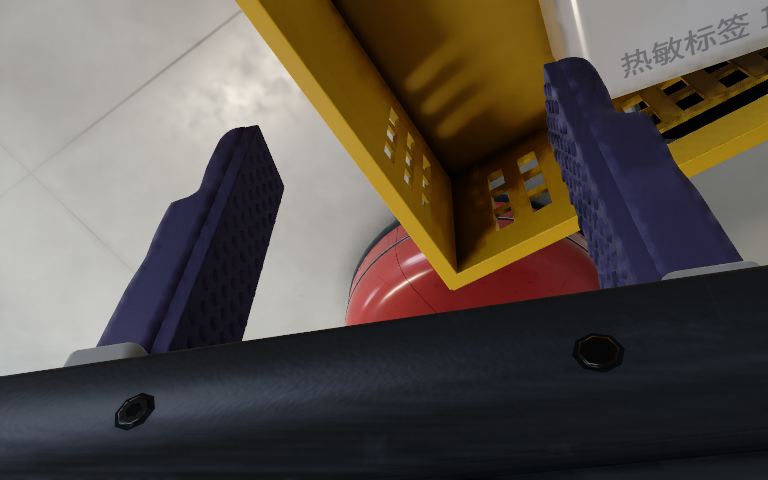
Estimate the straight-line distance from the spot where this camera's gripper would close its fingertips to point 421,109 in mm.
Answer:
202

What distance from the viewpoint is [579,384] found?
5.6cm

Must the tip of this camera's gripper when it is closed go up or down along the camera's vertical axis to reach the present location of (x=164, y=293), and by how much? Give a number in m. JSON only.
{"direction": "down", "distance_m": 0.037}

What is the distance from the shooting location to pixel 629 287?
0.210ft

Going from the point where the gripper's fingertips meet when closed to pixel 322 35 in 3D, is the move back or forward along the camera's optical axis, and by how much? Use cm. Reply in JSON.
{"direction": "forward", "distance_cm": 12.4}

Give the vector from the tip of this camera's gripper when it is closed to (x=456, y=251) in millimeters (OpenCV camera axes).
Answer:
(31, 33, 150)

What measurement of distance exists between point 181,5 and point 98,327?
2.295 feet

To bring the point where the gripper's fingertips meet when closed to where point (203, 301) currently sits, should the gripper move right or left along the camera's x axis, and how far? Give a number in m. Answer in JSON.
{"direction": "left", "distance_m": 0.037}

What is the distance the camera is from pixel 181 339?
98 millimetres

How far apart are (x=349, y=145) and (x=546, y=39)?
14.0 centimetres

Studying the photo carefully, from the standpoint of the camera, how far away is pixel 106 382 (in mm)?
72

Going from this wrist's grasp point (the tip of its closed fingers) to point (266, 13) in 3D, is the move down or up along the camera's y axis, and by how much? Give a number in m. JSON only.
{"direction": "up", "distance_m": 0.058}

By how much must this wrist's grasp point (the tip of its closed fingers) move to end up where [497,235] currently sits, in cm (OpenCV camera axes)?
(5.0, 2.5, 13.9)

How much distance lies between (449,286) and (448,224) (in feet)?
0.13

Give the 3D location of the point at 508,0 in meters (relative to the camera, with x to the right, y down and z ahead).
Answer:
(0.065, -0.124, 0.312)

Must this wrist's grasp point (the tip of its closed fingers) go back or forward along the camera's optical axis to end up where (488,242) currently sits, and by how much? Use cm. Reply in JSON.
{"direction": "forward", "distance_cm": 13.9}

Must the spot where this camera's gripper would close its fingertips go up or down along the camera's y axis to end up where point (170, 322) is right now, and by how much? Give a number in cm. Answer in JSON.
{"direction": "down", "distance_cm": 4.1}

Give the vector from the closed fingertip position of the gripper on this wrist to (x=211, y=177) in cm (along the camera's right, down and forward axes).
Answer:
(-4.3, 1.4, -1.7)

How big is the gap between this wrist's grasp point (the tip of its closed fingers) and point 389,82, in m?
0.20

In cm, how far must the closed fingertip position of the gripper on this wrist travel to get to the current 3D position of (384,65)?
19.6
